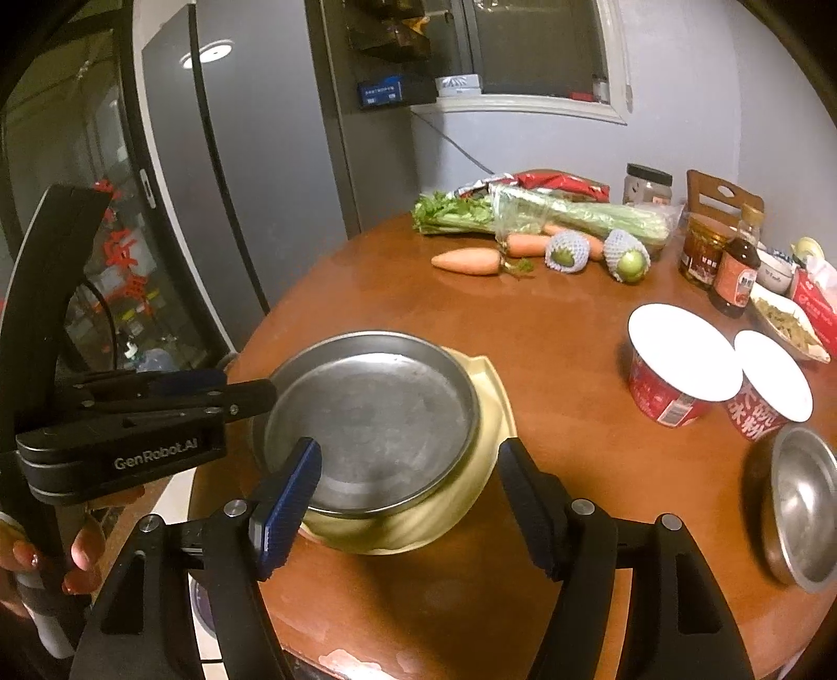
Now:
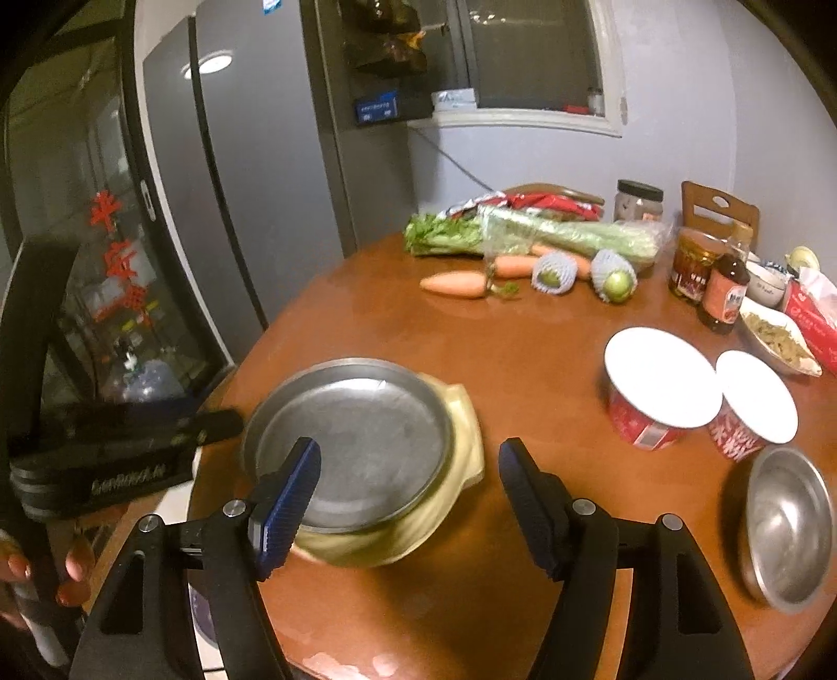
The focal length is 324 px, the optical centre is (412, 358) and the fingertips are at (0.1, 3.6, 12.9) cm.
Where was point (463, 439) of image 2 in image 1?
[490, 412]
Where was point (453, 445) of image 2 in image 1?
[479, 419]
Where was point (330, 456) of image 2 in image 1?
[346, 433]
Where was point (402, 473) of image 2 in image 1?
[425, 450]
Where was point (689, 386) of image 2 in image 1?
[712, 362]
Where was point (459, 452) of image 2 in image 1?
[487, 426]
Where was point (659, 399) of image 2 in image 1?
[686, 372]
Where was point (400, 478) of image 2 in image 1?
[423, 455]
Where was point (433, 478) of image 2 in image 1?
[462, 454]
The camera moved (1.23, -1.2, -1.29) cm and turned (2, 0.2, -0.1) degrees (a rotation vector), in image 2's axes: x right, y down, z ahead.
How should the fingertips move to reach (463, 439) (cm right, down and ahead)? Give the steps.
Match in image 1: (490, 412)
Lens distortion: small
Corrected for the turn = (490, 412) rotated by (-2, -0.2, 0.1) degrees = (489, 424)
Disparity in x = 489 − 463 = 26 px
Pixels from centre = 489 − 412 = 77 px
Depth = (focal length × move right − pixels from centre × move ahead) ÷ disparity = (324 × 1.23 − 77 × (-1.29)) ÷ 26 = (398.52 − (-99.33)) ÷ 26 = 497.85 ÷ 26 = 19.1 cm
Right of the camera ≈ 3.1 cm
Down from the camera ≈ 5.0 cm
Offset = (right, down, depth) − fingertips = (3.1, 5.0, 19.1) − (0.1, 3.6, 12.9) = (3.0, 1.4, 6.2) cm
Between the fingers? no
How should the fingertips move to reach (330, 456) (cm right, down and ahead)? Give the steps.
Match in image 1: (346, 433)
Lens distortion: too large to triangulate
Estimated depth ≈ 20.5 cm
Right of the camera ≈ -5.5 cm
Down from the camera ≈ 6.6 cm
Offset = (right, down, depth) − fingertips = (-5.5, 6.6, 20.5) − (0.1, 3.6, 12.9) = (-5.6, 3.0, 7.6) cm
Between the fingers? no
